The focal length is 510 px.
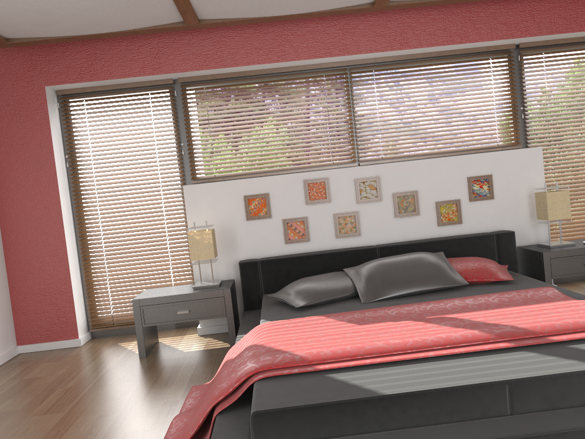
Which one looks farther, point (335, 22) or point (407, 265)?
point (335, 22)

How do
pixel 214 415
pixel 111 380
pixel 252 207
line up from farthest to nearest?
pixel 252 207
pixel 111 380
pixel 214 415

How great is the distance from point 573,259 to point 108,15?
3.66 m

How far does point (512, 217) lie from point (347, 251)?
1407mm

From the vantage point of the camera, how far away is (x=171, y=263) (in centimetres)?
430

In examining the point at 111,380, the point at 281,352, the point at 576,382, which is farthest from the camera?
the point at 111,380

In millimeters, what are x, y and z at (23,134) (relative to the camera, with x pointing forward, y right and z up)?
(4027, -2137, 679)

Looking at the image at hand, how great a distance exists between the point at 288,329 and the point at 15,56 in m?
3.15

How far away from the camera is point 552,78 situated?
14.2ft

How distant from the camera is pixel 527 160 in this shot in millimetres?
4089

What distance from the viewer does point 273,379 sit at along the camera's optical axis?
6.77 feet

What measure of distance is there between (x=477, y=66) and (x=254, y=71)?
6.32 feet

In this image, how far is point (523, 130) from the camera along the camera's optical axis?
439 cm

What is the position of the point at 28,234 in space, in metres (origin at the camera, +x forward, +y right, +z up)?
(4.07, -2.12, -0.12)

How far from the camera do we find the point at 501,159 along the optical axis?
408 cm

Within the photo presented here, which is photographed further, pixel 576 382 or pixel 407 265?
pixel 407 265

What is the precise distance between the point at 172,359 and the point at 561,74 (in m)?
3.98

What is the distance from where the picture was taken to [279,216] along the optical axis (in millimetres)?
4038

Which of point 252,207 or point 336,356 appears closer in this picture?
point 336,356

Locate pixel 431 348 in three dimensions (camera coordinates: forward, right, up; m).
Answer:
(2.13, 0.59, -0.54)

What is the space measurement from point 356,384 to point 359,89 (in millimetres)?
2947

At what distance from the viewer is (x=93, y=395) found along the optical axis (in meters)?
2.97

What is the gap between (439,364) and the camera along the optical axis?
79.8 inches
